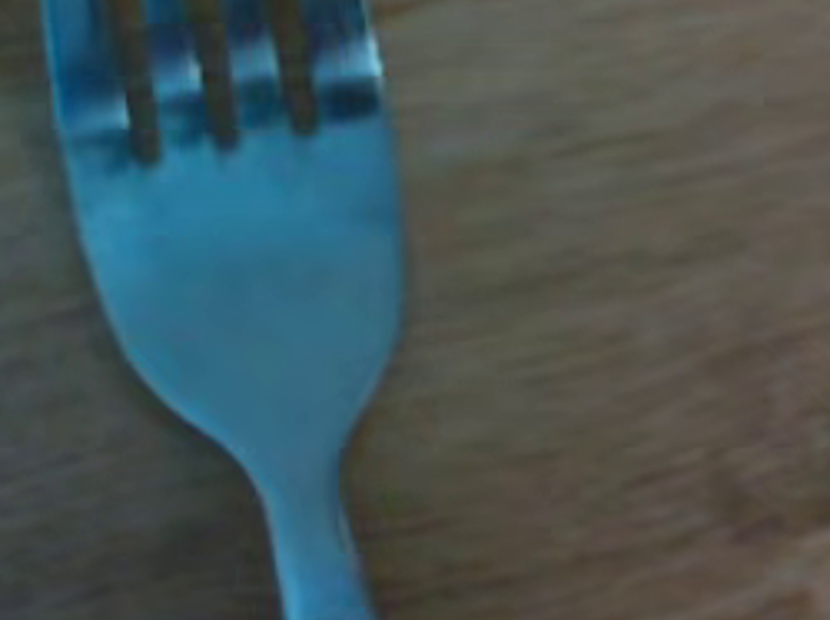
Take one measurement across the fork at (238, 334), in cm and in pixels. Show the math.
True size ≈ 2.3 cm
Endpoints: (129, 357), (402, 302)
Size in pixels = √((402 − 129)² + (357 − 302)²) = 278 px
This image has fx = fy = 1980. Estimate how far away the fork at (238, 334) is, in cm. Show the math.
Distance = focal length × true size ÷ size in pixels = 1980 × 2.3 ÷ 278 = 16.4 cm
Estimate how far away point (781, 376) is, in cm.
16.3
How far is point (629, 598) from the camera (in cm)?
15.9
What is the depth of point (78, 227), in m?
0.17
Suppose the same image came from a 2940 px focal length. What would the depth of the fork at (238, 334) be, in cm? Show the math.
Distance = focal length × true size ÷ size in pixels = 2940 × 2.3 ÷ 278 = 24.3 cm
